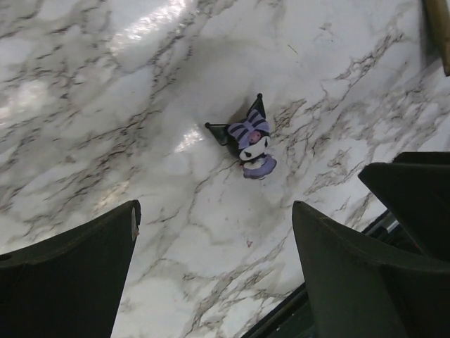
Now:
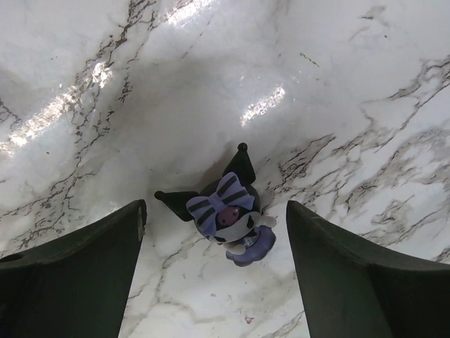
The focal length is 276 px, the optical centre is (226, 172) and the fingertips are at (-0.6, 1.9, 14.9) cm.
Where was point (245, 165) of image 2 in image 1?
[260, 107]
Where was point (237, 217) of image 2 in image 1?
[259, 138]
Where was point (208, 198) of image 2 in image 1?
[242, 124]
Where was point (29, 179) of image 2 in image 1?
[116, 111]
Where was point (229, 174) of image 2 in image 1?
[254, 110]
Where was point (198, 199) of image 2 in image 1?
[236, 124]
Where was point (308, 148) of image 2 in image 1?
[291, 106]
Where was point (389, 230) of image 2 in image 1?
[337, 173]
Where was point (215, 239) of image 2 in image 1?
[245, 154]
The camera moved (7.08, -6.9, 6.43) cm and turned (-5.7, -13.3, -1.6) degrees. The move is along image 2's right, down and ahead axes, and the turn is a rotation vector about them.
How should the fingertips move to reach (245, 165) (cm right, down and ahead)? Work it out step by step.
Match in image 1: (260, 107)
Lens distortion: small
Corrected for the turn = (260, 107) rotated by (5.7, 13.3, 1.6) degrees = (333, 74)
Parallax in y = 74 - 165 = -91 px
Pixels from centre = 74 - 172 = -98 px
Depth = (focal length · move down - pixels from centre · move ahead) / parallax = (276 · (-6.9) - (-98) · 6.43) / (-91) = (-1904.4 - (-630.14)) / (-91) = -1274.26 / (-91) = 14.0 cm
Right of the camera = (x - centre x) · depth / focal length = (245 - 226) · 14.0 / 276 = 1.0 cm
Down from the camera = (y - centre y) · depth / focal length = (165 - 172) · 14.0 / 276 = -0.4 cm
From the fingertips = (right, down, depth) - fingertips = (1.0, -0.4, 14.0) - (-0.6, 1.9, 14.9) = (1.6, -2.3, -0.9) cm
Would the fingertips close on that exact spot? no
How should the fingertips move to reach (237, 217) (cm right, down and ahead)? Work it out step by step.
Match in image 1: (259, 138)
Lens distortion: small
Corrected for the turn = (259, 138) rotated by (5.7, 13.3, 1.6) degrees = (330, 109)
Parallax in y = 109 - 217 = -108 px
Pixels from centre = 109 - 172 = -63 px
Depth = (focal length · move down - pixels from centre · move ahead) / parallax = (276 · (-6.9) - (-63) · 6.43) / (-108) = (-1904.4 - (-405.09)) / (-108) = -1499.31 / (-108) = 13.9 cm
Right of the camera = (x - centre x) · depth / focal length = (237 - 226) · 13.9 / 276 = 0.6 cm
Down from the camera = (y - centre y) · depth / focal length = (217 - 172) · 13.9 / 276 = 2.3 cm
From the fingertips = (right, down, depth) - fingertips = (0.6, 2.3, 13.9) - (-0.6, 1.9, 14.9) = (1.2, 0.4, -1.0) cm
Would the fingertips close on that exact spot? yes
